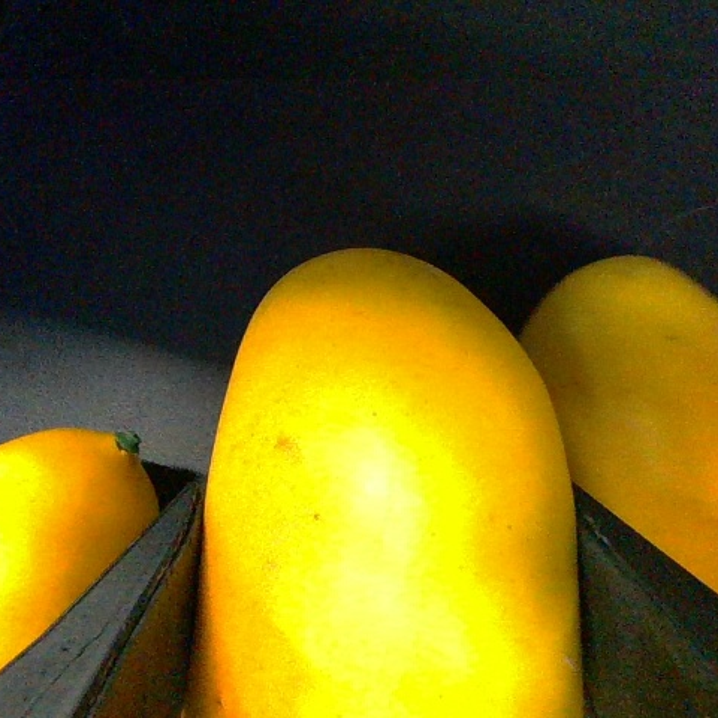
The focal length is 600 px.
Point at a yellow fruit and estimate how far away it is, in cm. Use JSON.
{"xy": [389, 560], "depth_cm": 7.1}
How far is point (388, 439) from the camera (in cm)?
7.4
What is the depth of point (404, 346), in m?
0.080
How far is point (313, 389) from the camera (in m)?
0.080
